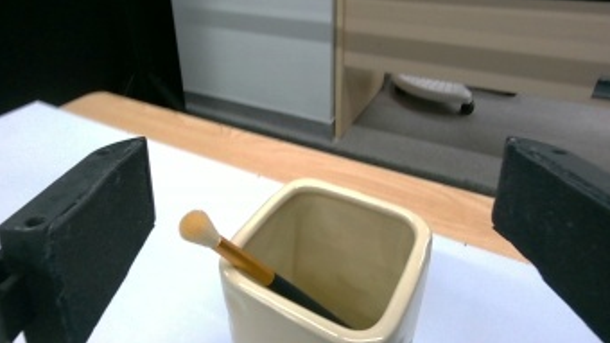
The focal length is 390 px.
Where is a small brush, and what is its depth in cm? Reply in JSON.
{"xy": [243, 259], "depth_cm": 16.5}
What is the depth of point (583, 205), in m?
0.065
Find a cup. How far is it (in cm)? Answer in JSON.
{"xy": [332, 291], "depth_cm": 23.9}
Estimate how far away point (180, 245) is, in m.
0.325
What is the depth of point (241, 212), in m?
0.357
